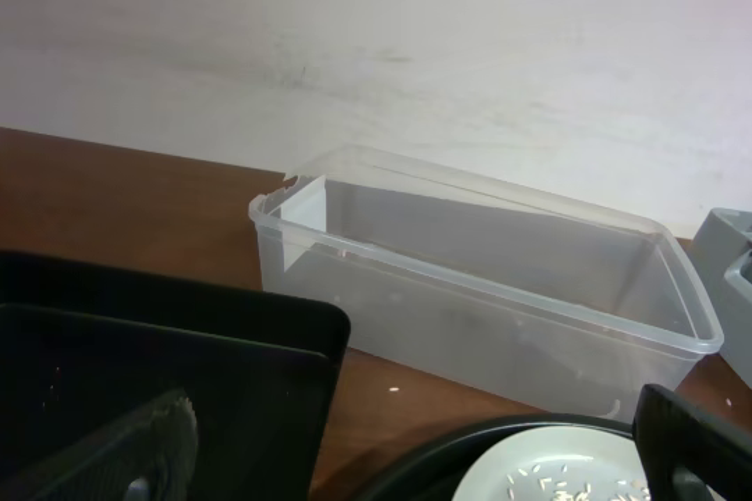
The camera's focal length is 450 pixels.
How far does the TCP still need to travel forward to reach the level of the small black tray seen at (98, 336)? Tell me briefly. Roughly 181 millimeters.
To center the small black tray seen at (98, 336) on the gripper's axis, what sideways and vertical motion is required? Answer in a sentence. You'd move 221 millimeters to the left and 117 millimeters down.
